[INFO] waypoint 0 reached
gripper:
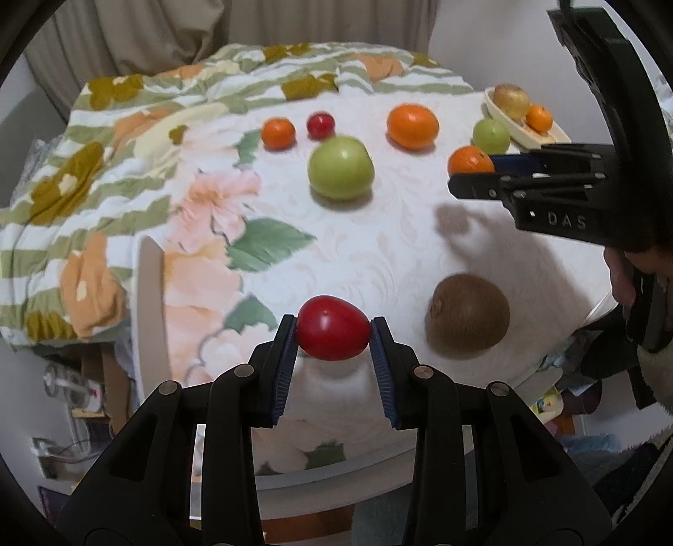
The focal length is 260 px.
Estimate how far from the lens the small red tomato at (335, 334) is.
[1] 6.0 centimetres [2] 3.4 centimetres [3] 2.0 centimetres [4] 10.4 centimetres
4
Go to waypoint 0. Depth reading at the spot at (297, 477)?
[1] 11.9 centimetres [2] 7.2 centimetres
1
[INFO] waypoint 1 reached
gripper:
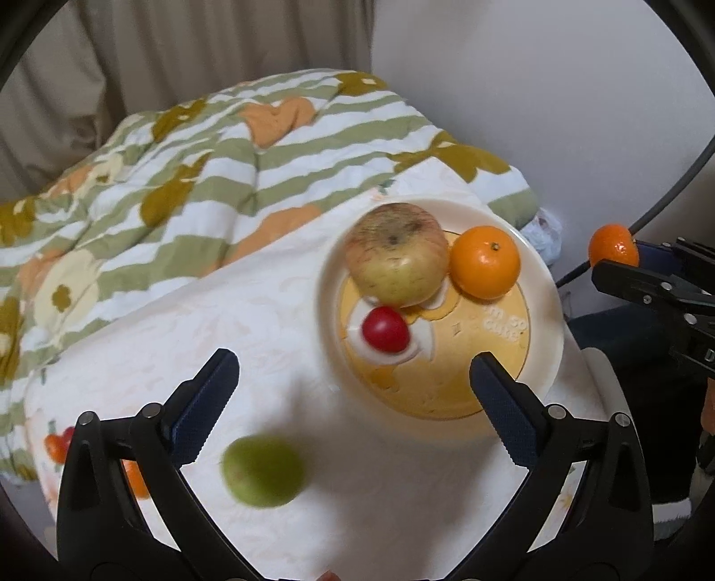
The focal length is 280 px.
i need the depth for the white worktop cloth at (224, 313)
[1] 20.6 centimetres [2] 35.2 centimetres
1
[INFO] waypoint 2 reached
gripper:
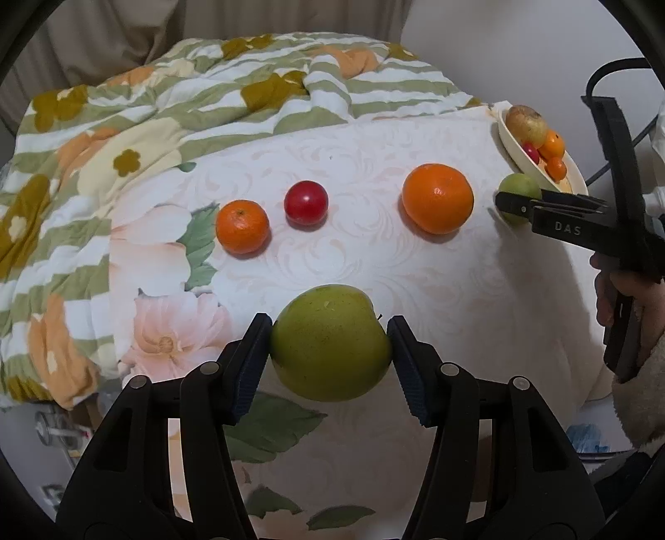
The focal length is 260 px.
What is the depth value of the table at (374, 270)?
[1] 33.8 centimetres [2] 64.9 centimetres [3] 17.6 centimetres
3
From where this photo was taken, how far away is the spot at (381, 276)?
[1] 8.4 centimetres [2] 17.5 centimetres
2
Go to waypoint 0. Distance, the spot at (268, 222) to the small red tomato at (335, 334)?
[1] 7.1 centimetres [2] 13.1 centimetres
2
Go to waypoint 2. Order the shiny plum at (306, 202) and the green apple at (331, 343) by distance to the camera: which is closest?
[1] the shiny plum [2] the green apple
2
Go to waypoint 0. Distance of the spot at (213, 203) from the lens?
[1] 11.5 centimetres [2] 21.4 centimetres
2
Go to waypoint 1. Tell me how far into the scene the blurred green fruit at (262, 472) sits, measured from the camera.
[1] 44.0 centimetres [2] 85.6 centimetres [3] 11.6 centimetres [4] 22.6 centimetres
3
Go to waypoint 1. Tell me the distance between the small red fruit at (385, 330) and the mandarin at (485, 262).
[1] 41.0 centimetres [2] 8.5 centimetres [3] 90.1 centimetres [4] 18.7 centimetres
2
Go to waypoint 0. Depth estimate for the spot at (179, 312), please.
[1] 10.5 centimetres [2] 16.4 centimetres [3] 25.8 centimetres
2
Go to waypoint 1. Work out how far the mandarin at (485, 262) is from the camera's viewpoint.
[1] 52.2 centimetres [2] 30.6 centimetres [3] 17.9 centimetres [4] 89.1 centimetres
3
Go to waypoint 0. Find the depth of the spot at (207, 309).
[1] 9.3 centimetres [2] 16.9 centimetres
2
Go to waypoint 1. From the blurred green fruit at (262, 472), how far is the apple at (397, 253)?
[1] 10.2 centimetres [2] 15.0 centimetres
2
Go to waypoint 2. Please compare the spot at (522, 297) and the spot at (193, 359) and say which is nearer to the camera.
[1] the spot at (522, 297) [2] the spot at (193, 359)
2
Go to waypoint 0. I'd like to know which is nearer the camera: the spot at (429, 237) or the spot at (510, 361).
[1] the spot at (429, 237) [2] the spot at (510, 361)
2
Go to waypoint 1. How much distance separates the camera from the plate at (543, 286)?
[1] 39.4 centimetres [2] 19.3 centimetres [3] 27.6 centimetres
2
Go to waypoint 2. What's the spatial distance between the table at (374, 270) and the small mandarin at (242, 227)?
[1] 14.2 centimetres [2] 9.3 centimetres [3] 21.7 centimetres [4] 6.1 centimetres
2
